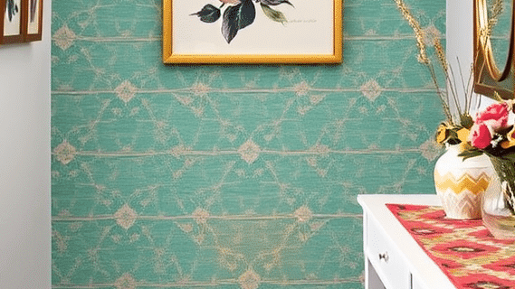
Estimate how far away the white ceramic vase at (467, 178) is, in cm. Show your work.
Edge pixels: (458, 145), (458, 219)
Real size ≈ 18.4 cm
Size in the image = 219 − 145 = 74 px
Focal length ≈ 1070 px
Depth = focal length × real size / size in the image = 1070 × 18.4 / 74 = 266.1 cm
